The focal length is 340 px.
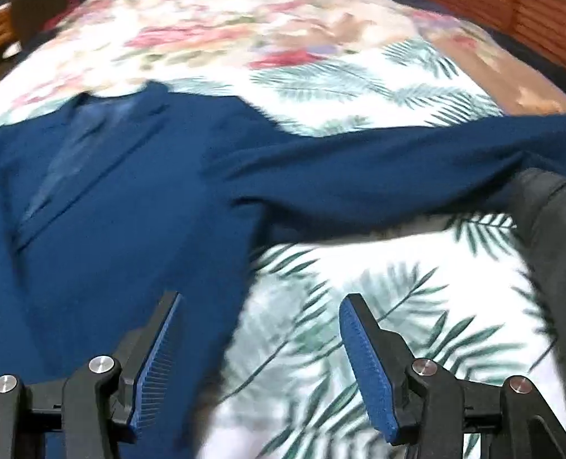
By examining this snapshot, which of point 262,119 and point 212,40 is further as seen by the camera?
point 212,40

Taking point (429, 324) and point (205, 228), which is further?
point (205, 228)

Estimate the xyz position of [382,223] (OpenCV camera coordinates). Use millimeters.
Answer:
(70, -4, 236)

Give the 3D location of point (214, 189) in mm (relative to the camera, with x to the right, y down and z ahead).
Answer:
(-51, -30, 255)

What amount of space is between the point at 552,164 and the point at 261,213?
22.8 cm

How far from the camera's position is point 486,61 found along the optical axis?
0.38 m

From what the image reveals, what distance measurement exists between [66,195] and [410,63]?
1.516ft

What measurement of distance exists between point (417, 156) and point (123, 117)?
0.35 metres

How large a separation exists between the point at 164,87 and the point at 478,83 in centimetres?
40.2

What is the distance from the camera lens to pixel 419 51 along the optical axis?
43.4 centimetres

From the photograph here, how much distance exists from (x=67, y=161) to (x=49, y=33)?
1156 mm

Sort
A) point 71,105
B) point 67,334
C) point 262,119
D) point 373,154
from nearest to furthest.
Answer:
point 67,334 → point 373,154 → point 262,119 → point 71,105

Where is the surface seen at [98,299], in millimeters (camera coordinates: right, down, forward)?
(-122, 48, 202)

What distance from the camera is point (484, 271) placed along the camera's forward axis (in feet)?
0.67

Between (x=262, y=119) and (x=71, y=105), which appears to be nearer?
(x=262, y=119)

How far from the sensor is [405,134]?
27.1cm

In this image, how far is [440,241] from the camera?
0.23m

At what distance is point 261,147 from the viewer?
0.899 ft

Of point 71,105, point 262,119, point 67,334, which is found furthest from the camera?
point 71,105

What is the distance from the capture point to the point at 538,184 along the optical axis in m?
0.17

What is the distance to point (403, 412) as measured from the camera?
0.215 ft

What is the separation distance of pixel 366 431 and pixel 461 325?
86mm

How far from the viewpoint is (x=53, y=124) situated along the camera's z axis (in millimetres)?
400
